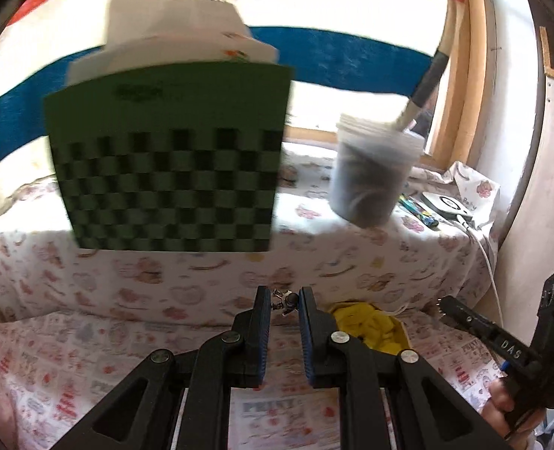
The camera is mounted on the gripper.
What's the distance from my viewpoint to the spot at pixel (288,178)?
In camera coordinates, the spot at pixel (288,178) has a depth of 28.4 cm.
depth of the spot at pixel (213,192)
Looking through the camera, the spot at pixel (213,192) is about 14.0 cm away.
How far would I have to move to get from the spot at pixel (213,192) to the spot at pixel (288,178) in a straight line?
Measured point to point, the spot at pixel (213,192) and the spot at pixel (288,178) are 15.8 cm apart.
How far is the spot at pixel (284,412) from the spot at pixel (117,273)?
The Euclidean distance from the spot at pixel (284,412) to the spot at pixel (117,273) measures 22.1 cm.
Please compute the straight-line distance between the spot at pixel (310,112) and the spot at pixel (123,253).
A straight line from the spot at pixel (310,112) to the spot at pixel (123,253) would be 23.9 cm long.
